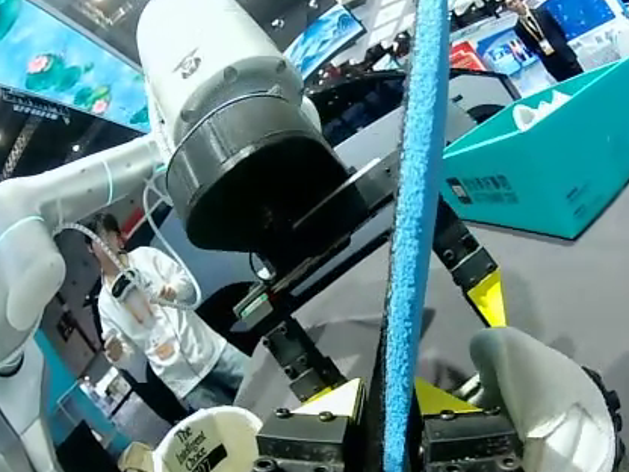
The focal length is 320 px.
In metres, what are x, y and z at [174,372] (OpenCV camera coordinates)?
(-0.672, 0.590, 1.280)

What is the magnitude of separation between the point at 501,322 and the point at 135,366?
10.782 feet

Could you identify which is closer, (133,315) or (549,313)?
(549,313)

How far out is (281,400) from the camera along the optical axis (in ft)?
1.531

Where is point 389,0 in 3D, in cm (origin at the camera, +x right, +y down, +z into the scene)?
(122.0, -502.0, 534.0)

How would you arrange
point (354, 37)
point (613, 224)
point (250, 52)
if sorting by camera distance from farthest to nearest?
point (354, 37) > point (613, 224) > point (250, 52)

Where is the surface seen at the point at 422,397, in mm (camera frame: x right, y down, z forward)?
(32, 50, 87)

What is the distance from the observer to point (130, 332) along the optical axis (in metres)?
1.316

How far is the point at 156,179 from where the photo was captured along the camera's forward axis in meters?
0.631

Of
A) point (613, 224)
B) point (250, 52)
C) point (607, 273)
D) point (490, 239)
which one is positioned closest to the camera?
point (250, 52)

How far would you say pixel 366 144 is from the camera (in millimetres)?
2529

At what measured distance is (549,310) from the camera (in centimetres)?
22.6

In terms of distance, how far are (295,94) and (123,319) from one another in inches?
60.10

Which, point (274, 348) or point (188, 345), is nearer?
point (274, 348)

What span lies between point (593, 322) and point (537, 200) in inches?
7.11

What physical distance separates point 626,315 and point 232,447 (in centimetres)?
27.6

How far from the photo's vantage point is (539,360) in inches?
3.26

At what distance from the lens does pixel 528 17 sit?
206.6cm

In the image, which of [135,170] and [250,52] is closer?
[250,52]

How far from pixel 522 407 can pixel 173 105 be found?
23.3 centimetres

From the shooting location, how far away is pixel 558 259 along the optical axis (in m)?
0.273

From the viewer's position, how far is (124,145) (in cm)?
53.5

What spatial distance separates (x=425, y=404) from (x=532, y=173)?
31.2 centimetres
